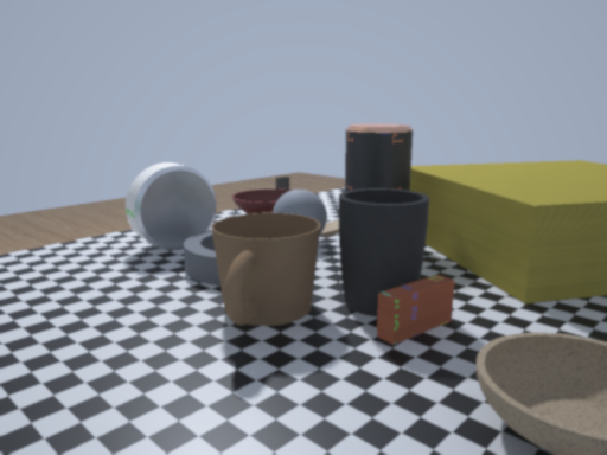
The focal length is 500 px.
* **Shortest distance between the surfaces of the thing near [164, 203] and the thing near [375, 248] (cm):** 18.5
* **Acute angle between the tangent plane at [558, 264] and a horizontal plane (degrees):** 90
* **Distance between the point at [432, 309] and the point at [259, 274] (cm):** 11.4
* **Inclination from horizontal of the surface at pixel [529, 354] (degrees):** 63
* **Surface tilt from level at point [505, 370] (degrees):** 51
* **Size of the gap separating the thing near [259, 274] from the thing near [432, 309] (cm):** 5.2
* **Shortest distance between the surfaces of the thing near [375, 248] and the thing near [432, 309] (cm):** 1.0
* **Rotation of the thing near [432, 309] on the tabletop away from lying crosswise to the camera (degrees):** 37
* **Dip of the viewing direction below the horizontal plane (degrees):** 14
